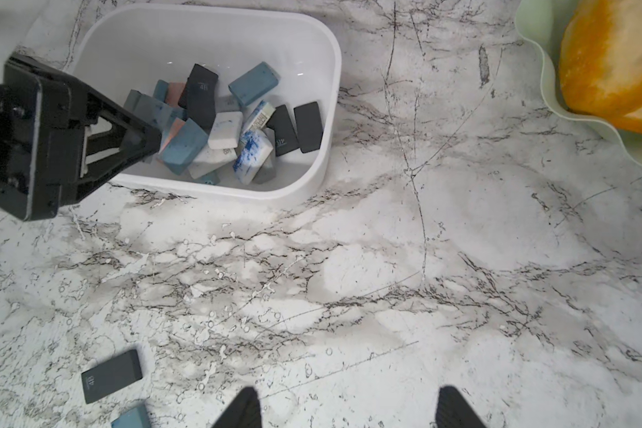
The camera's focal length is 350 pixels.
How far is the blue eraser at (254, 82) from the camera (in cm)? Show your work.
True size ≈ 4.6 cm
Edges: (236, 97), (272, 70)
Apparent size = √((272 - 236)² + (97 - 70)²) = 45 px
Distance = focal length · true size / apparent size = 350 · 4.6 / 45 = 35.8 cm
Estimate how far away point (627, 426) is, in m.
0.266
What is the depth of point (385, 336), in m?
0.297
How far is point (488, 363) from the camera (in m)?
0.285
